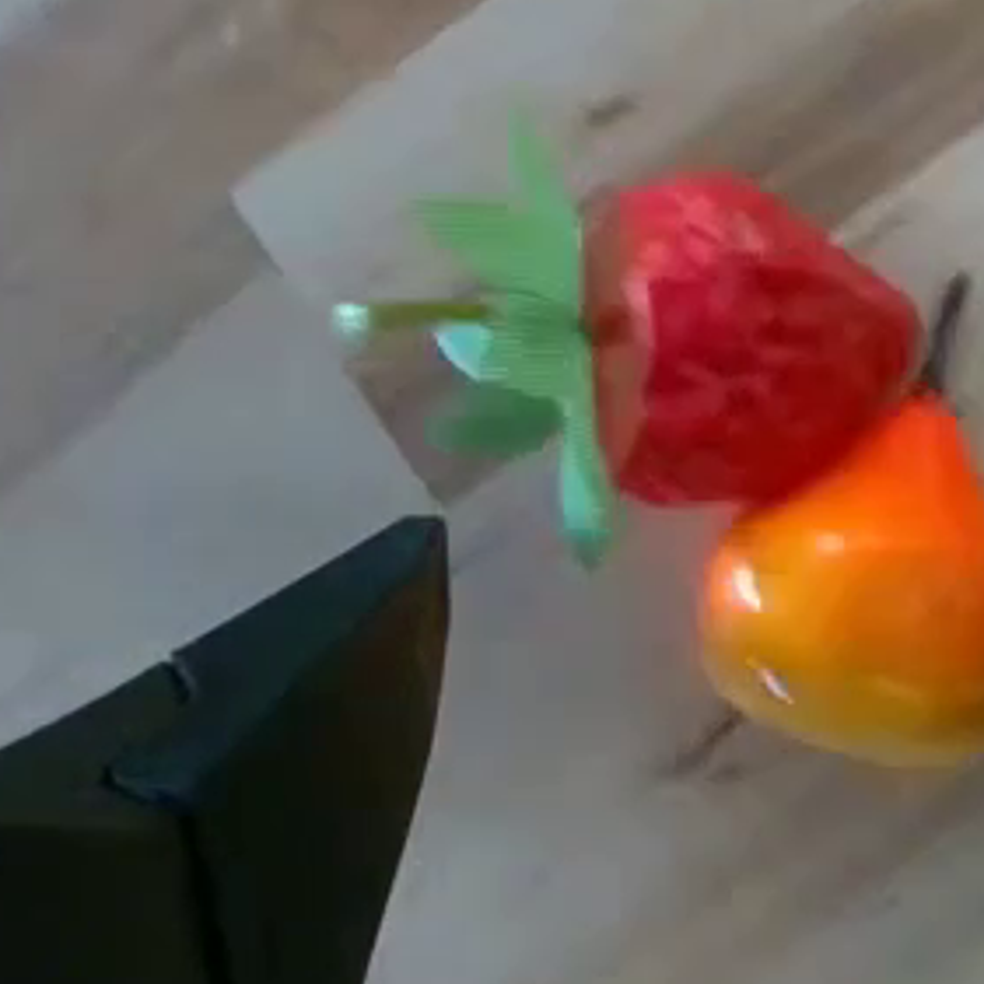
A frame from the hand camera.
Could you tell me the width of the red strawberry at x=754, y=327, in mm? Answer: around 30 mm
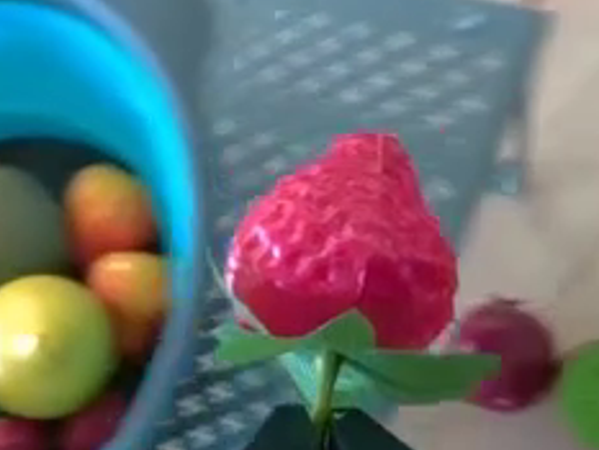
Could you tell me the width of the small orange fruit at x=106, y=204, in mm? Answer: around 28 mm
